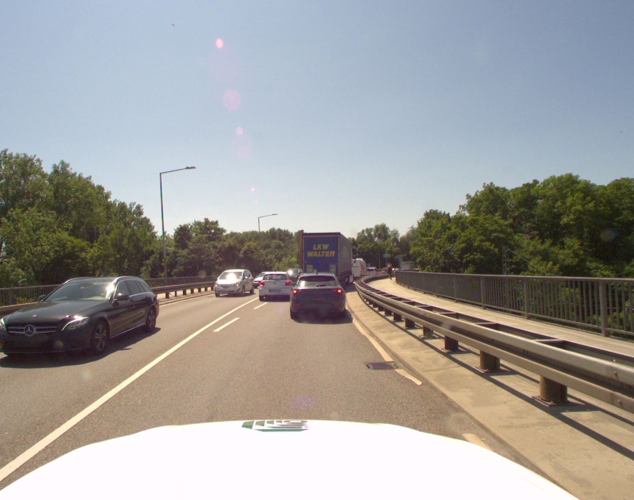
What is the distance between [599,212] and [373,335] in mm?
78975

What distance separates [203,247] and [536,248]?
155 feet

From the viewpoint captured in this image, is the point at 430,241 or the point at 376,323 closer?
the point at 376,323

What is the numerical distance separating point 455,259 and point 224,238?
108 ft

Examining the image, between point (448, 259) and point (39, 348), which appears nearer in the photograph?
point (39, 348)

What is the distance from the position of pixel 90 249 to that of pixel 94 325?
59.1 m

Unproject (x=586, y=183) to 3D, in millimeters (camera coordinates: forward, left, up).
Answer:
(74127, -44409, 10868)

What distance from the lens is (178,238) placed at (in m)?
51.1

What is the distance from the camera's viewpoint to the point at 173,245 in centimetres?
5215

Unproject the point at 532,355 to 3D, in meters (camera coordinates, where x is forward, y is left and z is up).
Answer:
(4.17, -2.07, -1.03)

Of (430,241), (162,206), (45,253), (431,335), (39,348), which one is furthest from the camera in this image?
(430,241)

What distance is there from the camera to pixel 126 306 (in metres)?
8.14

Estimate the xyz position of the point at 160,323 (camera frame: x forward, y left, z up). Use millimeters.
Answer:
(10396, 4302, -1970)

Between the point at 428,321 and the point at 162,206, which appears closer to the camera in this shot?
the point at 428,321

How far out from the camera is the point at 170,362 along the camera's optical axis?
21.5 ft

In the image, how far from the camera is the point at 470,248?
62.7 metres

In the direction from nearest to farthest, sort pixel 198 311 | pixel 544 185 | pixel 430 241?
1. pixel 198 311
2. pixel 430 241
3. pixel 544 185

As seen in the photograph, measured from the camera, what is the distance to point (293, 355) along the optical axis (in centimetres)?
718

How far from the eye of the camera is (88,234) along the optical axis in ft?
215

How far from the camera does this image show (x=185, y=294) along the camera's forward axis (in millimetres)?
23005

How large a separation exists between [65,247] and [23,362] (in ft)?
193

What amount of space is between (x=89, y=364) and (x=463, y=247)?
60.5 m

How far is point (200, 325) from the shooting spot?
11090 mm
